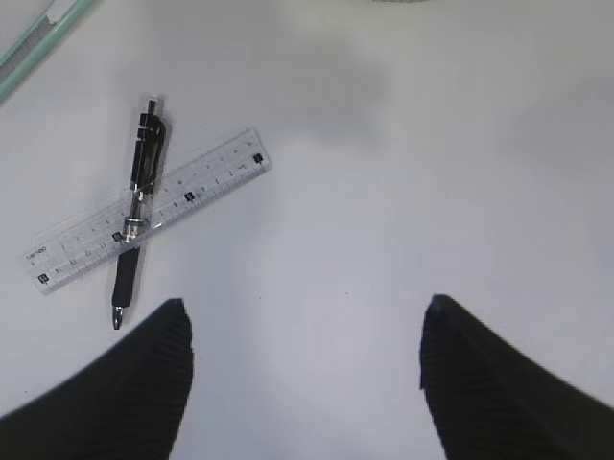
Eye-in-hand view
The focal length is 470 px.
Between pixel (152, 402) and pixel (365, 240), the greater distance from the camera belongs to pixel (365, 240).
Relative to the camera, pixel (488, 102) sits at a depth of 12.0 inches.
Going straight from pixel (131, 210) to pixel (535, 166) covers 10.3 inches.
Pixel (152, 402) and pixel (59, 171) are 10.1 inches apart.
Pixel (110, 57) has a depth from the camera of 11.7 inches.
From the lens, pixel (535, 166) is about 12.1 inches away.
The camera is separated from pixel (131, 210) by 11.7 inches.
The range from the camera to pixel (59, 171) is 11.9 inches.
